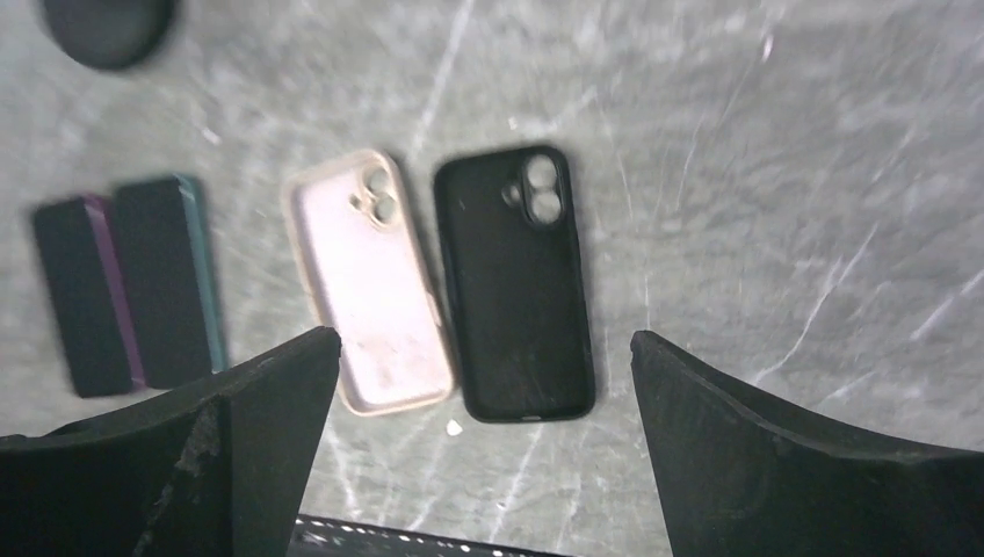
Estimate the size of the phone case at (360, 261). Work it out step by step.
Physical size ≈ 15.8 cm
Opposite edges: (331, 161), (403, 409)
Apparent size = √((403 − 331)² + (409 − 161)²) = 258 px
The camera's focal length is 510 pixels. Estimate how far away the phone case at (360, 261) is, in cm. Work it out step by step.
Depth = focal length × physical size / apparent size = 510 × 15.8 / 258 = 31.2 cm
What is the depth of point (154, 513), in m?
0.073
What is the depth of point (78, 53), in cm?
33.1
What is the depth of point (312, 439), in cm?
13.2
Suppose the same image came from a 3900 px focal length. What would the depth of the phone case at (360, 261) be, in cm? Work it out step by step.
Depth = focal length × physical size / apparent size = 3900 × 15.8 / 258 = 238.8 cm
